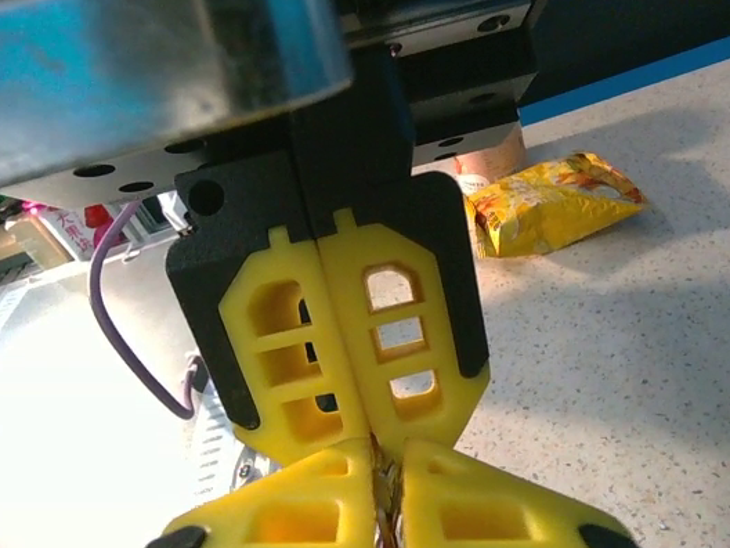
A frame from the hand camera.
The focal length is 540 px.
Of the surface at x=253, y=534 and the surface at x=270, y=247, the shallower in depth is the surface at x=253, y=534.
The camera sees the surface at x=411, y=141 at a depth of 9.2cm.
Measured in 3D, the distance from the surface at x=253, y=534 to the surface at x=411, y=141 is 6.4cm.
